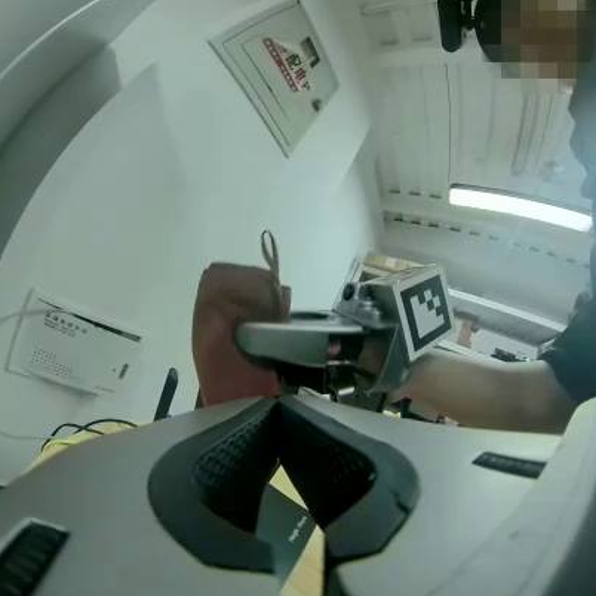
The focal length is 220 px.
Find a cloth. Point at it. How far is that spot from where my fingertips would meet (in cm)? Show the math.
Where the fingertips would meet: at (294, 382), depth: about 11.0 cm
Cloth: at (233, 294), depth: about 17.3 cm
Forward = object depth - fingertip depth = 17.3 - 11.0 = 6.3 cm
Right of the fingertips: about -4.4 cm
Down from the fingertips: about -4.2 cm
Distance = sqrt(forward^2 + right^2 + down^2) = sqrt(6.3^2 + (-4.4)^2 + (-4.2)^2) = 8.8 cm
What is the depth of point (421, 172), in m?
1.864
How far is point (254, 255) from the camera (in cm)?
81.7
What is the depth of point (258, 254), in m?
0.832
